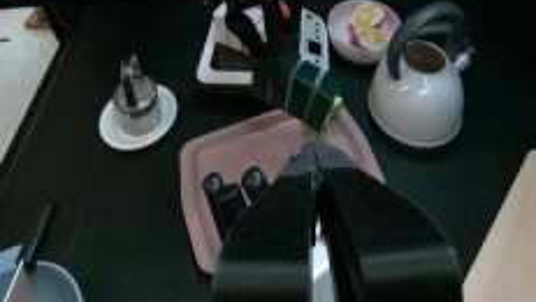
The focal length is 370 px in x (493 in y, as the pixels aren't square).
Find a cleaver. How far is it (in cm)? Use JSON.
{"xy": [12, 296], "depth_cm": 27.3}
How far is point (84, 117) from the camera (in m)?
0.48
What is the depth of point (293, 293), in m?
0.07
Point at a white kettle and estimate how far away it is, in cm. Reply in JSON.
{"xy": [425, 87], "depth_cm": 42.4}
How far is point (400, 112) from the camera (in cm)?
43.3
